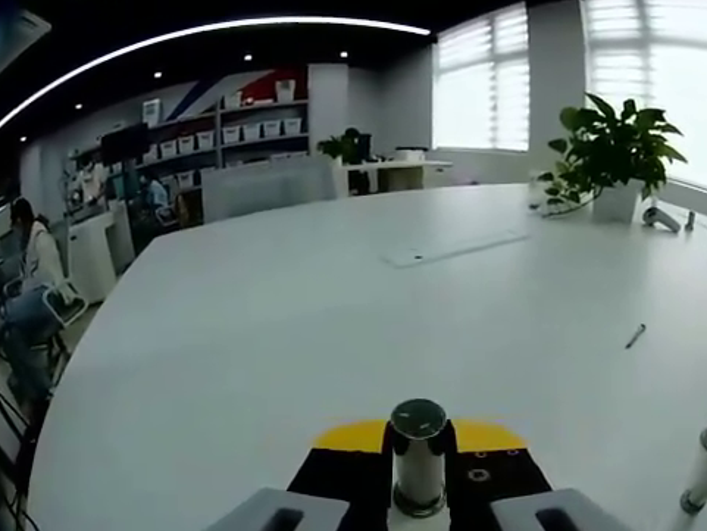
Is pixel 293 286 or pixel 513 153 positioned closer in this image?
pixel 293 286

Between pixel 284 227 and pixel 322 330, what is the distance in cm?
44.5

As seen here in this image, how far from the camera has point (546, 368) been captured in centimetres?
18.7

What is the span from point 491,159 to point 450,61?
162.4 centimetres

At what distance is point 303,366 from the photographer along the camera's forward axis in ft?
0.746

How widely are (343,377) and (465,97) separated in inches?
156.23

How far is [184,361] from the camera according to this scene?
24.1cm

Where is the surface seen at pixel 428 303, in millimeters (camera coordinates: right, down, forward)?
(74, 38, 300)

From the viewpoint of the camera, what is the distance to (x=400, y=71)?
14.323 ft

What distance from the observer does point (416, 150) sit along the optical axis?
3522 millimetres

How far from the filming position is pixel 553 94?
81.71 inches

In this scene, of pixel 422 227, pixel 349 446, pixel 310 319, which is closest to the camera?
pixel 349 446

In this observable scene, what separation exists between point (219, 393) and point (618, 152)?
36.19 inches

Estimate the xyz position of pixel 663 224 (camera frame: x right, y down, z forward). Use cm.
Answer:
(85.7, -14.0, 54.0)

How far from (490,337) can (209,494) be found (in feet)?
0.780

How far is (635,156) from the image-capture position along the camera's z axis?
20.12 inches

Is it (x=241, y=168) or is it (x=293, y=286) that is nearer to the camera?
(x=293, y=286)

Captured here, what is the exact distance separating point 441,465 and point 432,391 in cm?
8.9

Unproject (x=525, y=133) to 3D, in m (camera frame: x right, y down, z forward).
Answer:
(1.656, -1.379, 2.571)

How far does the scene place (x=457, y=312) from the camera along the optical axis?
0.919 feet

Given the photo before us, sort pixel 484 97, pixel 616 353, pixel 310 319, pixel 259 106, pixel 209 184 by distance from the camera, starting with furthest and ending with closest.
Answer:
pixel 259 106 > pixel 484 97 > pixel 209 184 > pixel 310 319 > pixel 616 353

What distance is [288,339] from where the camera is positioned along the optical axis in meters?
0.266

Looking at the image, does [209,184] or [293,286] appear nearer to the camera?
[293,286]
